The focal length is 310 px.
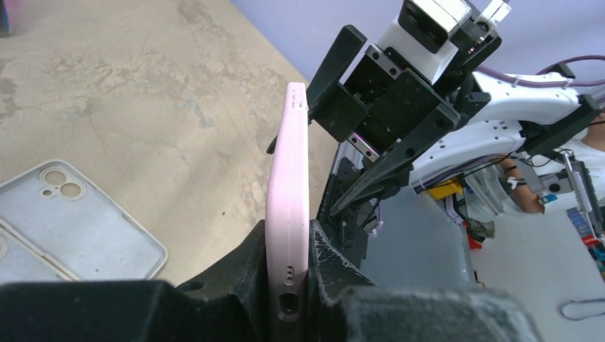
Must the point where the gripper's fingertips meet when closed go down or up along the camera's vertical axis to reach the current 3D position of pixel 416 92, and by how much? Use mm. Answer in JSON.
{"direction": "up", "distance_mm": 89}

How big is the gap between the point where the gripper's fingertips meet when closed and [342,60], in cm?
16.1

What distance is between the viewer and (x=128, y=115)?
0.39 meters

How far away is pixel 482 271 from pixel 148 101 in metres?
2.94

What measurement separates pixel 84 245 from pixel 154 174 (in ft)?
0.36

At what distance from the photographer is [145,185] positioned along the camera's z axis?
0.36 m

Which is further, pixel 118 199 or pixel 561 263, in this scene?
pixel 561 263

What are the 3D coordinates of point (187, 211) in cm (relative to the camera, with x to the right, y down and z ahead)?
(-14.9, 4.7, 38.4)

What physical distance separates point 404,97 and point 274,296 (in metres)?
0.21

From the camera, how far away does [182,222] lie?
371 mm

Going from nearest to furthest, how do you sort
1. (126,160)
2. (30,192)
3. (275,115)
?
(30,192) → (126,160) → (275,115)

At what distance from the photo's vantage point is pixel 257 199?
47.2 cm

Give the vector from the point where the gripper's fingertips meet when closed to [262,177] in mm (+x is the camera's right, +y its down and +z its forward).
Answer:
(-65, -20, 356)

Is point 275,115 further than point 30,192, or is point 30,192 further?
point 275,115

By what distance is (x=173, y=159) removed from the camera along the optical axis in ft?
1.32

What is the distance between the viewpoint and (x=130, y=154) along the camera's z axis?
1.196 feet

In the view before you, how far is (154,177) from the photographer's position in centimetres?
37.3

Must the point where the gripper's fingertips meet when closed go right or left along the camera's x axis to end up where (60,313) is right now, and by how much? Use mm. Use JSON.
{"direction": "left", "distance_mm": 18}

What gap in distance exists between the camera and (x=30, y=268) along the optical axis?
0.840ft

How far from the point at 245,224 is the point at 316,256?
1.163ft

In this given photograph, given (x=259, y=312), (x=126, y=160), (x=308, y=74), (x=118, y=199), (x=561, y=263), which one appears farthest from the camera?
(x=561, y=263)

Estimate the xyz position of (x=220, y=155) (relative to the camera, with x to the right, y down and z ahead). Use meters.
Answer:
(-0.130, -0.028, 0.462)

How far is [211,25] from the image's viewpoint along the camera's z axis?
1.962 ft

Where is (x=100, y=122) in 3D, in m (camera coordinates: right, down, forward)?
(-0.243, -0.060, 0.357)

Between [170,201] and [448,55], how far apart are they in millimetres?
332

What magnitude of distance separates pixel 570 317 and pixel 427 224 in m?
2.12

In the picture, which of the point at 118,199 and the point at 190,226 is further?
the point at 190,226
